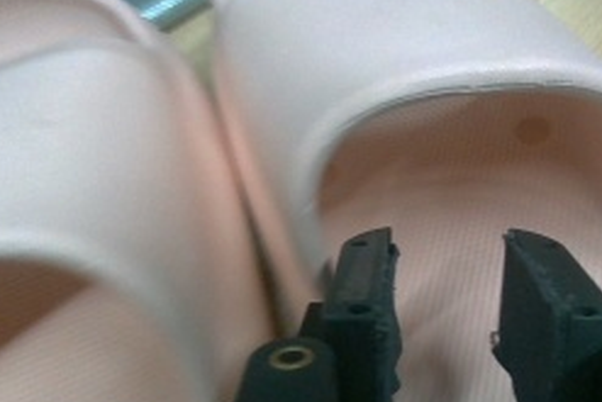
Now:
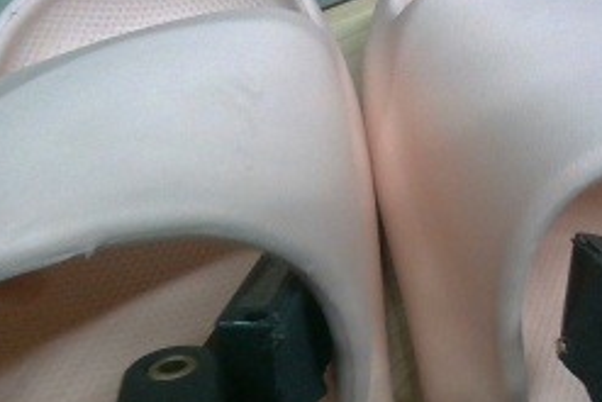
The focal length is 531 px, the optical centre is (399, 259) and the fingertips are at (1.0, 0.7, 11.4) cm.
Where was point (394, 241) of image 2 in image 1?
[264, 237]
